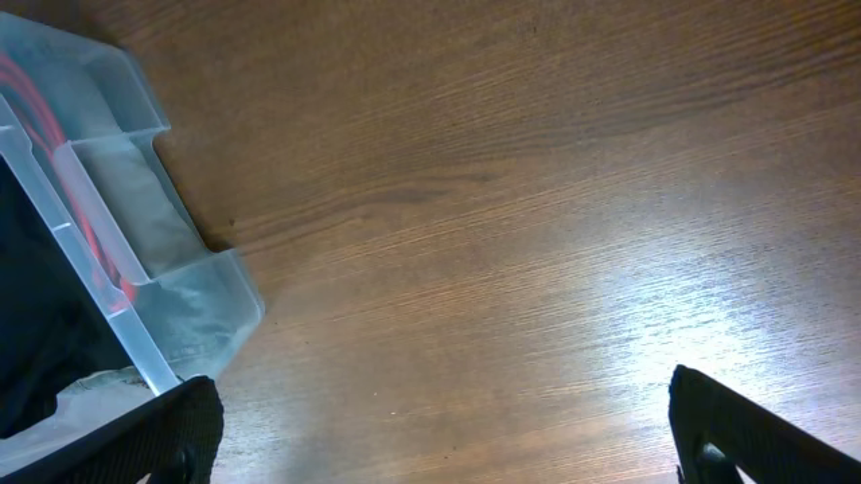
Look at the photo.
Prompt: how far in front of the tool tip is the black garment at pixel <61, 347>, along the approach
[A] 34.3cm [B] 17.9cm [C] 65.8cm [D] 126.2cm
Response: [B]

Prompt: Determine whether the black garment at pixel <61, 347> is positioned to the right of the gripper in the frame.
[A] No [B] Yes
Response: [A]

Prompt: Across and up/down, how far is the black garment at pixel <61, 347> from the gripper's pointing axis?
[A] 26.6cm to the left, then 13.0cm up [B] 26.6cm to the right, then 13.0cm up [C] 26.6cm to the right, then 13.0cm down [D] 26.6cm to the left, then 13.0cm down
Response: [D]

